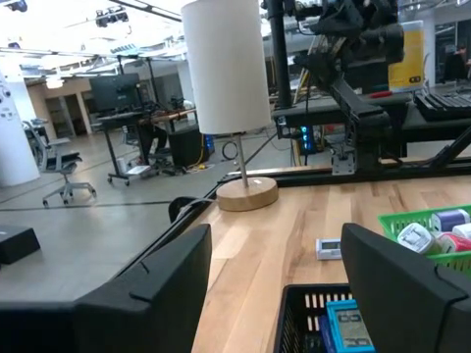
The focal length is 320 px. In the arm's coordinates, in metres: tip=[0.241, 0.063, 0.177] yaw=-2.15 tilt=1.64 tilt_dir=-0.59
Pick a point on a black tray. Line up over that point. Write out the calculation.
Black tray: pixel (305, 310)
Going straight down, the gripper lands: below the image
Gap right in the image ≈ 0.016 m
Gap up in the image ≈ 0.162 m
Image right, in the arm's axes = (cos(yaw), sin(yaw)) = (cos(-2.15), sin(-2.15)) = (-0.547, -0.837)
Image up, in the arm's axes = (-sin(yaw), cos(yaw)) = (0.837, -0.547)
Move = gap right × image right + gap up × image up = 0.016 × (-0.547, -0.837) + 0.162 × (0.837, -0.547) = (0.127, -0.102) m
New position = tip + move = (0.241, 0.063) + (0.127, -0.102) = (0.368, -0.039) m
Length of the move = √(0.127² + (-0.102)²) = 0.163 m
Lined up already (within 0.02 m)? 0.163 ≥ 0.02, so no
